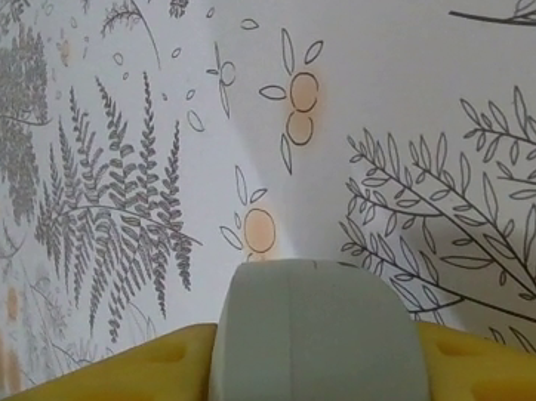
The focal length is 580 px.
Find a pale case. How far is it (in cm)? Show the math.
Location: (314, 370)
Endpoints: (210, 374), (427, 374)
Apparent size = 427 - 210 = 217 px
Real size ≈ 2.8 cm
Distance = focal length * real size / apparent size = 580 * 2.8 / 217 = 7.5 cm
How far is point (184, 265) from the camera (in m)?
0.17
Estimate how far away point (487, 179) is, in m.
0.09
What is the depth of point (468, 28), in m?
0.10
